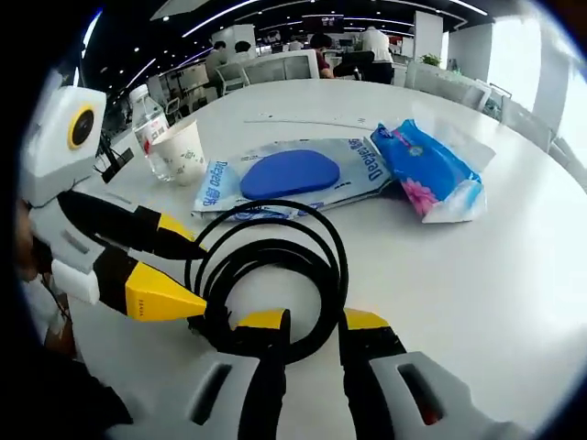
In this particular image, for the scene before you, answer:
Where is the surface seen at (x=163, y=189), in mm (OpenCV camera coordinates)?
(-254, -61, 265)

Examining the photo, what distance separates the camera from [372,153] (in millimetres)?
220

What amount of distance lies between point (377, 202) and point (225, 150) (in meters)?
0.28

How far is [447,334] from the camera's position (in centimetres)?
10.8

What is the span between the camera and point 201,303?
8.9cm

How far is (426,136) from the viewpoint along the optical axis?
0.573ft

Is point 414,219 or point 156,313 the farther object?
point 414,219

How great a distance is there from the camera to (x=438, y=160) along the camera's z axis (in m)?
0.16

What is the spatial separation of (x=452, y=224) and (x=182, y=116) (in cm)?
526.9

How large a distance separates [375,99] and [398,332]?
59.1cm

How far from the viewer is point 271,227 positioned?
0.19 meters

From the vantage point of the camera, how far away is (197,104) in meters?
3.55

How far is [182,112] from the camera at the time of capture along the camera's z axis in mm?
3409

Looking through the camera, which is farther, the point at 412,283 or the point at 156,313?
the point at 412,283

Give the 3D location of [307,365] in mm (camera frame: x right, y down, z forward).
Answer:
(-1, 99, 111)

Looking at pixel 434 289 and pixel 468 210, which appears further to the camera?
pixel 468 210

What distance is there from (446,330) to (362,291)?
0.270ft

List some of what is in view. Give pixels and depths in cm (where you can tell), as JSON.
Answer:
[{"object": "paper cup", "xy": [181, 151], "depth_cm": 20.9}, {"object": "water bottle", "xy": [147, 119]}, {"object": "white table", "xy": [477, 283]}, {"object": "blue tissue pack", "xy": [426, 170], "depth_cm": 16.3}]
